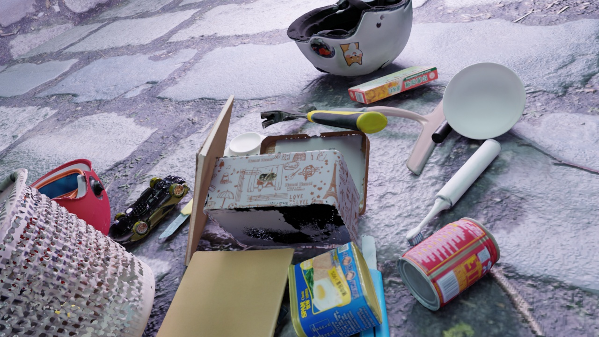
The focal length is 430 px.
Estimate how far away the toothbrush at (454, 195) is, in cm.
58.6
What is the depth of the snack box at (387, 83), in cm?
83.7
